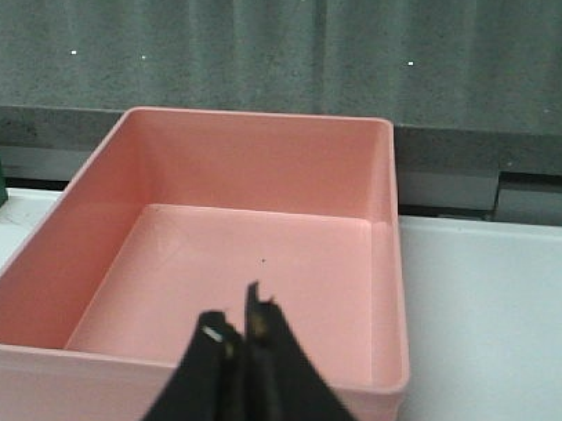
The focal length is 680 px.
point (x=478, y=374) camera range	48cm
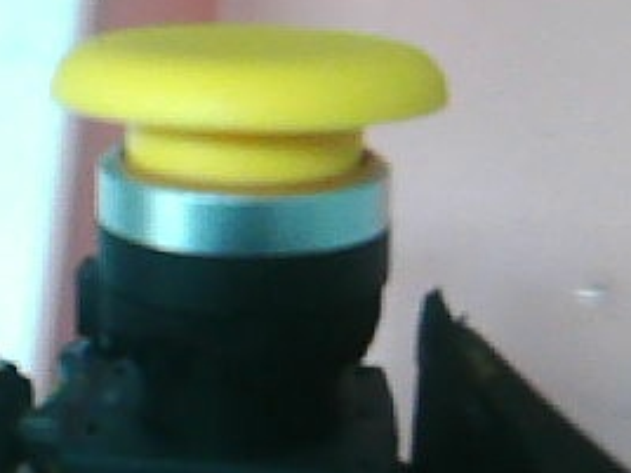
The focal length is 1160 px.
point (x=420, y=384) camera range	11cm
